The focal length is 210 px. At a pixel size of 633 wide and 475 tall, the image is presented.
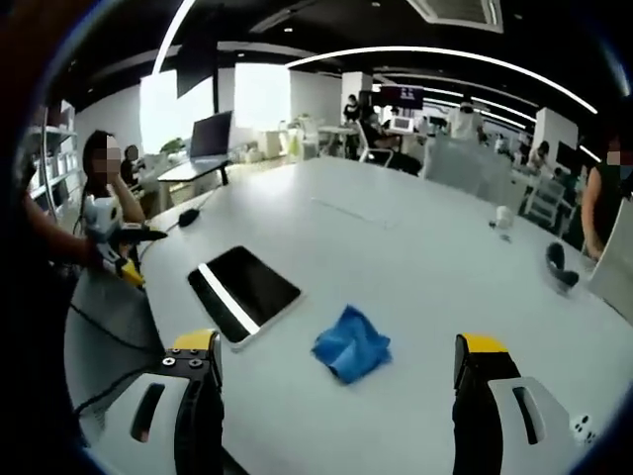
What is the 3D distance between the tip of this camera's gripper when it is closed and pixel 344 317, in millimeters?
192

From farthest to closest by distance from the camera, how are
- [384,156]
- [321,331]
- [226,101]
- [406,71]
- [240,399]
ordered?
[406,71] > [226,101] > [384,156] > [321,331] > [240,399]

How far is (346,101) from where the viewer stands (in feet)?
18.114

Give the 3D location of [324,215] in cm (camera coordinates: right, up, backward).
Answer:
(-1.2, 7.8, -61.4)

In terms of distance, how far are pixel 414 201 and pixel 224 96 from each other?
516.8cm

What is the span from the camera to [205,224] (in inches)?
22.64

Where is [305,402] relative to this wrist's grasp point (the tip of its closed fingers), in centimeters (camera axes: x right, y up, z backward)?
(-4.2, -15.0, -8.1)

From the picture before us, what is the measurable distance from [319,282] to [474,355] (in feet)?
1.098

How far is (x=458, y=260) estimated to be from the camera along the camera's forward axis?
445 millimetres

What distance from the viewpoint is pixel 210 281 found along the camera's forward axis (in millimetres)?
374

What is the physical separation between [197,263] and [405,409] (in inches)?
19.66

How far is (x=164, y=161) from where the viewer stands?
1.671m

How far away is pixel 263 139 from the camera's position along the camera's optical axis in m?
4.296

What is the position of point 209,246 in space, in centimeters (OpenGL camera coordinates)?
(-31.0, -1.3, -47.8)

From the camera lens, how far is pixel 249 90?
3898mm

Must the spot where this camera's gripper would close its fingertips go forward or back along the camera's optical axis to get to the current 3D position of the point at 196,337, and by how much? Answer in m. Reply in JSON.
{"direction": "back", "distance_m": 0.039}

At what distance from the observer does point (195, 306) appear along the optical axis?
12.75 inches

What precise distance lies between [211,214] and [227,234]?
0.180 metres

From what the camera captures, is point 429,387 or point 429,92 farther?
point 429,92

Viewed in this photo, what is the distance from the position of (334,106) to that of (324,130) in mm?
3141

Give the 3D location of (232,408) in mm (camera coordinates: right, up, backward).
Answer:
(-127, -219, -188)

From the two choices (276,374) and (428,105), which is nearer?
(276,374)

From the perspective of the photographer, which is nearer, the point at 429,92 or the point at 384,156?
the point at 384,156

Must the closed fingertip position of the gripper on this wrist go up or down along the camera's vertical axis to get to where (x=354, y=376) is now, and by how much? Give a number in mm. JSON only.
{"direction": "down", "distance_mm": 120}

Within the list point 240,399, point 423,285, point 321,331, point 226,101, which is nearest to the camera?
point 240,399

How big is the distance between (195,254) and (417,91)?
3.043m

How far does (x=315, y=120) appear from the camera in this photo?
3408 mm
